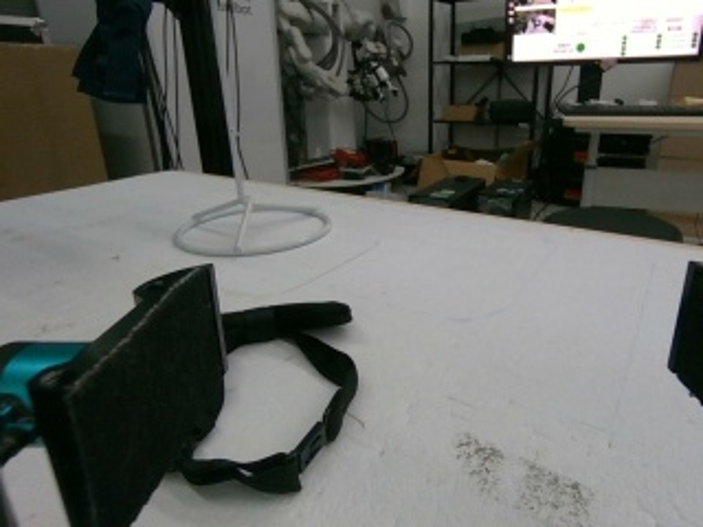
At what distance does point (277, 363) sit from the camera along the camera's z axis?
24.3 centimetres

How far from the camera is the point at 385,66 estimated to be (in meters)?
2.967

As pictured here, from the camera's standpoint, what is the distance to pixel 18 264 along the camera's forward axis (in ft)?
1.294

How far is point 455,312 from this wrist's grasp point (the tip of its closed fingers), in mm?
175

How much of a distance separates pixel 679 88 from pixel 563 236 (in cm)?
218.0

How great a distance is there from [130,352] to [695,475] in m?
0.188

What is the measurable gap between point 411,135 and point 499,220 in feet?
10.197

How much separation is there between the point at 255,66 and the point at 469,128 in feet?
4.916

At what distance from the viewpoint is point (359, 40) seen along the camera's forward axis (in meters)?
2.917

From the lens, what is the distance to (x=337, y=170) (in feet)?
9.917

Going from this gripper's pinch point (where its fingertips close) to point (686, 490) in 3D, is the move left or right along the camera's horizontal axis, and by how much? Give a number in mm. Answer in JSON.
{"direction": "right", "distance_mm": 95}

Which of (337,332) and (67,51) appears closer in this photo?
(337,332)

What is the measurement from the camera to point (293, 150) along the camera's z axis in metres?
2.921

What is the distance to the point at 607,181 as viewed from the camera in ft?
5.519

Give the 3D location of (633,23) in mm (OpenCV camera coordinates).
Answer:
(889, -759, 1416)

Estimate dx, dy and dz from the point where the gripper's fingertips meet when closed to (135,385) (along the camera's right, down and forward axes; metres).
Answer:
(-0.047, 0.010, -0.046)

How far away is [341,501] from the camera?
0.162 metres

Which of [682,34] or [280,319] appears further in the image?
[682,34]

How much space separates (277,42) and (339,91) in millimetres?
446

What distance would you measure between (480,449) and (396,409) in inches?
1.55

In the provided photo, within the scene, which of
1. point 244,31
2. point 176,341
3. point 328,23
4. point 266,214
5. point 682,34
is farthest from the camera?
point 328,23

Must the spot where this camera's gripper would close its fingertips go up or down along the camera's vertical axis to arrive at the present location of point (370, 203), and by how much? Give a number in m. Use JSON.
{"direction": "up", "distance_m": 0.072}

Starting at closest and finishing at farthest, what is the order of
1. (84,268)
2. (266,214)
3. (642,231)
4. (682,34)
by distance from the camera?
(84,268) < (266,214) < (642,231) < (682,34)

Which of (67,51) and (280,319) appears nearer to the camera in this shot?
(280,319)

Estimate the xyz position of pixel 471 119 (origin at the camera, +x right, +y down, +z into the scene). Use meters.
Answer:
(0.741, -0.886, 2.881)

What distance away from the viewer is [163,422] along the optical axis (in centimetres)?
7.0

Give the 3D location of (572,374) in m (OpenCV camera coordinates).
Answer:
(0.104, 0.052, 0.216)
